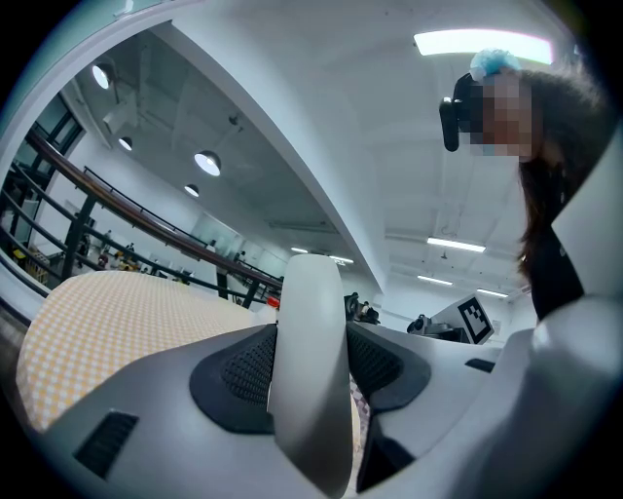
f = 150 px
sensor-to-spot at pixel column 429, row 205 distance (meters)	2.70
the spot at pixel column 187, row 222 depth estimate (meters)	4.51
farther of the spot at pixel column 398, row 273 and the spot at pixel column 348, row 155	spot at pixel column 398, row 273
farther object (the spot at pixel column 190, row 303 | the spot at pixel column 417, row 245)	spot at pixel column 417, row 245
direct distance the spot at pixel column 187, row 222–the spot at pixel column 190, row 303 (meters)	5.86
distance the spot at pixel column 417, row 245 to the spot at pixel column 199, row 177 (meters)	7.41
